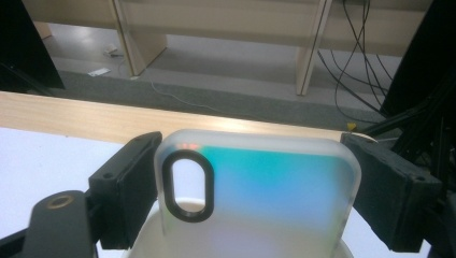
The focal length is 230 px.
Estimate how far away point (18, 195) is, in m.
0.23
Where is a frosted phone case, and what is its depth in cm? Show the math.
Position in the image: (282, 182)
Opposite edges: (158, 194), (355, 194)
Span in the image = 355 − 158 = 197 px
Physical span ≈ 6.9 cm
Distance from the camera = focal length × physical span ÷ span in the image = 230 × 6.9 ÷ 197 = 8.1 cm
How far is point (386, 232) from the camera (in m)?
0.08
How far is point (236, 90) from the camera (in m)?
1.57
